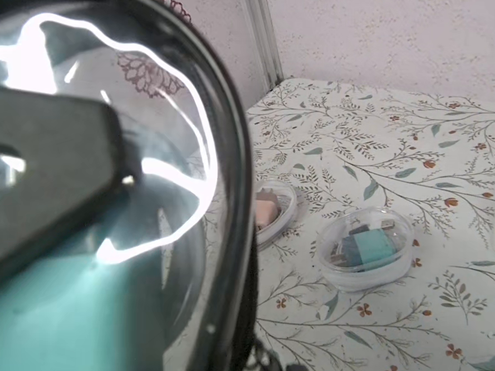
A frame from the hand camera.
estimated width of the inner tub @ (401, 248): 106 millimeters
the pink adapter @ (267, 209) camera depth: 473 millimeters
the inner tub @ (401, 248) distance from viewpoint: 376 millimeters
